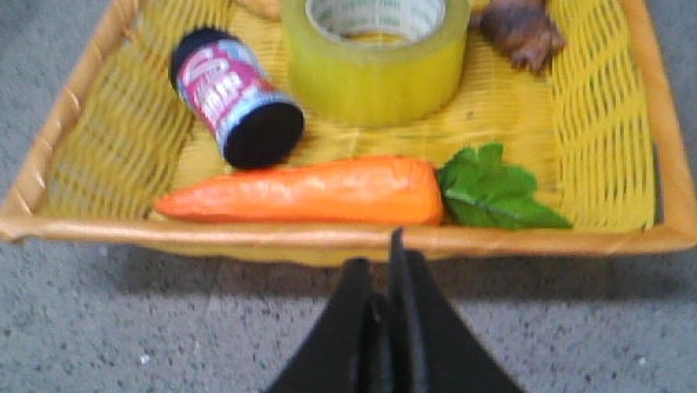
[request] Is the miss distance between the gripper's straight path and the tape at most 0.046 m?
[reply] Yes
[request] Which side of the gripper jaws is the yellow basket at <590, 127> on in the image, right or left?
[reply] Right
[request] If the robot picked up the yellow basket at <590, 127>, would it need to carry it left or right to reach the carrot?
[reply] Left
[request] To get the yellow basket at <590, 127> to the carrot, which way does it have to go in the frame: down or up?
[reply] Down
